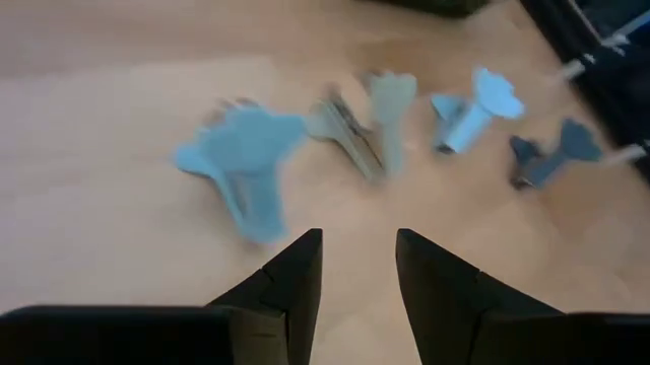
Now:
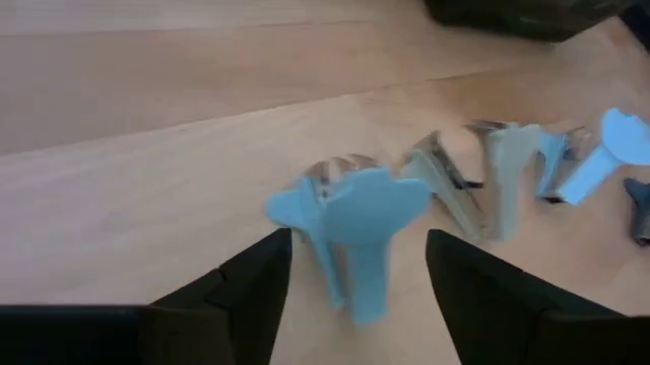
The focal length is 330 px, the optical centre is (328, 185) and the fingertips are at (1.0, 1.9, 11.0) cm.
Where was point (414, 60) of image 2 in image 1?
[328, 27]
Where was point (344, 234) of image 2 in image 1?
[227, 162]
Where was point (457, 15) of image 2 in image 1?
out of view
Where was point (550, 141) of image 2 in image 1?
[448, 102]
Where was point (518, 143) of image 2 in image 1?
[393, 88]
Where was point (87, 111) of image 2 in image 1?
out of view
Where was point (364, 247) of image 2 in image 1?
[255, 175]
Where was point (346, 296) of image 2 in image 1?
[244, 217]
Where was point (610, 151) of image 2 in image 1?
[483, 104]
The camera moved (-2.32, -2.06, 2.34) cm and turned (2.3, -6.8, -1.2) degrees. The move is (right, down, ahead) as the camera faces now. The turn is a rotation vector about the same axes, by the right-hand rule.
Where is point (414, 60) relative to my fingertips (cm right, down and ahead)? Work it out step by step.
In image 1: (328, 27)
Lens distortion: small
Corrected for the turn = (328, 27) rotated by (-2.3, 6.8, 1.2) degrees = (370, 42)
Parallax in x = 370 - 414 = -44 px
Pixels from centre = 370 - 328 = 42 px
Depth = (focal length * move right - pixels from centre * move ahead) / parallax = (330 * (-2.32) - 42 * 2.34) / (-44) = (-765.6 - 98.28) / (-44) = -863.88 / (-44) = 19.6 cm
Right of the camera = (x - centre x) * depth / focal length = (414 - 328) * 19.6 / 330 = 5.1 cm
Down from the camera = (y - centre y) * depth / focal length = (60 - 185) * 19.6 / 330 = -7.4 cm
From the fingertips = (right, down, depth) - fingertips = (5.1, -7.4, 19.6) - (1.0, 1.9, 11.0) = (4.1, -9.3, 8.6) cm
If I closed now, would that point be between the fingertips? no
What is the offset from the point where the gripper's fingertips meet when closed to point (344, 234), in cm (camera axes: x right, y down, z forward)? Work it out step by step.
In image 1: (227, 162)
Lens distortion: small
Corrected for the turn = (227, 162) rotated by (-2.3, 6.8, 1.2) degrees = (269, 174)
Parallax in x = 269 - 344 = -75 px
Pixels from centre = 269 - 328 = -59 px
Depth = (focal length * move right - pixels from centre * move ahead) / parallax = (330 * (-2.32) - (-59) * 2.34) / (-75) = (-765.6 - (-138.06)) / (-75) = -627.54 / (-75) = 8.4 cm
Right of the camera = (x - centre x) * depth / focal length = (344 - 328) * 8.4 / 330 = 0.4 cm
Down from the camera = (y - centre y) * depth / focal length = (234 - 185) * 8.4 / 330 = 1.2 cm
From the fingertips = (right, down, depth) - fingertips = (0.4, 1.2, 8.4) - (1.0, 1.9, 11.0) = (-0.6, -0.7, -2.6) cm
If I closed now, would that point be between the fingertips? maybe
